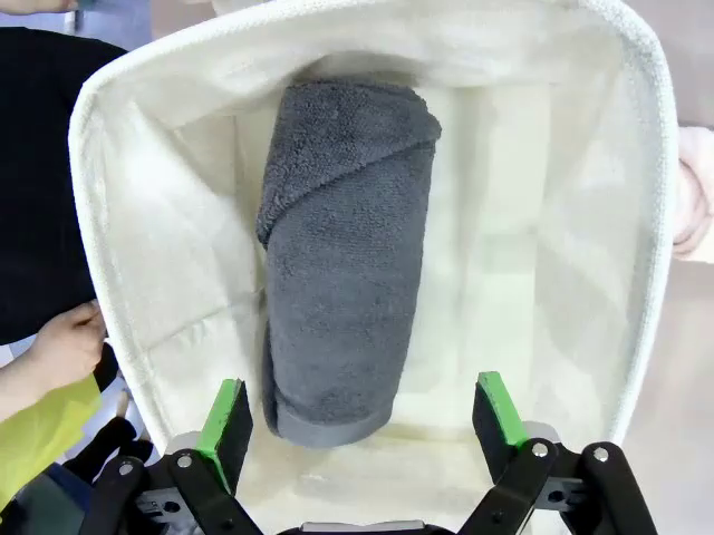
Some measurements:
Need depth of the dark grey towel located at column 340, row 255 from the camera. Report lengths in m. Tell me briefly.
Close to 0.177 m.

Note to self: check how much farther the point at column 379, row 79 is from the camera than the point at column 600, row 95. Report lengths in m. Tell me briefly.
0.047 m, approximately.

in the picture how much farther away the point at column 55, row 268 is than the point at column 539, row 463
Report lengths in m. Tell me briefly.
by 0.258 m

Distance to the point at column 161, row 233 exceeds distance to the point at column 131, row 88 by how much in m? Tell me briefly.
0.053 m farther.

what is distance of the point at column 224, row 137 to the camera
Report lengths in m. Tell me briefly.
0.230 m, roughly.

